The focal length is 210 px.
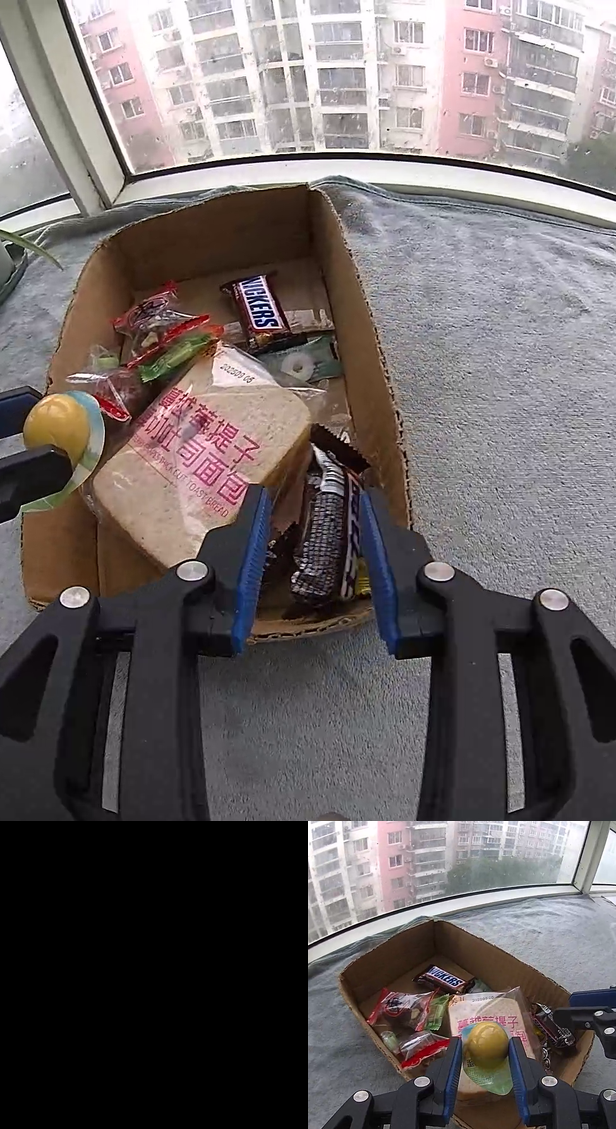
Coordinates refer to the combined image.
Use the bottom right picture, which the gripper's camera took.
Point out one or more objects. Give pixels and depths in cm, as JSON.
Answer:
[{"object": "yellow jelly cup", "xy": [488, 1043], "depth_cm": 11.2}, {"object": "cardboard box", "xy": [558, 990], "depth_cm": 20.9}, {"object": "bagged toast loaf", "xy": [489, 1010], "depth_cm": 20.2}]

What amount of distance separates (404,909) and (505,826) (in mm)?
295

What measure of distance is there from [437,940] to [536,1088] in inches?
10.74

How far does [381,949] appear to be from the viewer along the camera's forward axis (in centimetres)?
25.2

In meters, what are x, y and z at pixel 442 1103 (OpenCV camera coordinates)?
(-0.009, 0.049, 0.067)

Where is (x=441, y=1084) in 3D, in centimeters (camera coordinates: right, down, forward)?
(-0.9, 4.5, 7.6)

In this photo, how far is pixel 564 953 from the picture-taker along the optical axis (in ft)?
1.160

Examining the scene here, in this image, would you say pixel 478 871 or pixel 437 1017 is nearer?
pixel 437 1017

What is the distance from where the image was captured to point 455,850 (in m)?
0.371

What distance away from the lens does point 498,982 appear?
269mm

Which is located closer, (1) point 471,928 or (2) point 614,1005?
(2) point 614,1005

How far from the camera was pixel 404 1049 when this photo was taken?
0.158 m

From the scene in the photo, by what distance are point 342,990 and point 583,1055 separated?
25.1 cm

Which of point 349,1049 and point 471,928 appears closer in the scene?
point 349,1049

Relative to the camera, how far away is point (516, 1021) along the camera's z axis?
195mm

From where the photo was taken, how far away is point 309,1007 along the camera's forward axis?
0.821 ft

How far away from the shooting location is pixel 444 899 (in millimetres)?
437

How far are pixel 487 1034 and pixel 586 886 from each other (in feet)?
2.407
